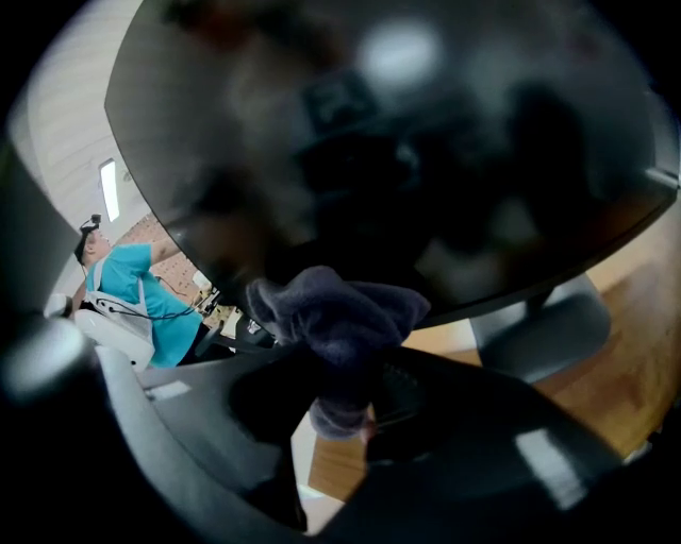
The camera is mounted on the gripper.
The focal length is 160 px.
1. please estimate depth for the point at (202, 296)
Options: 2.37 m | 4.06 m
2.37 m
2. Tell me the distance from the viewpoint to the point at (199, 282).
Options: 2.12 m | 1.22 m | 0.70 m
2.12 m
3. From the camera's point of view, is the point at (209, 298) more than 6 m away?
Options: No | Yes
No
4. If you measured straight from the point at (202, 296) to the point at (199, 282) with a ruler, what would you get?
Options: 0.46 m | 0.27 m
0.46 m
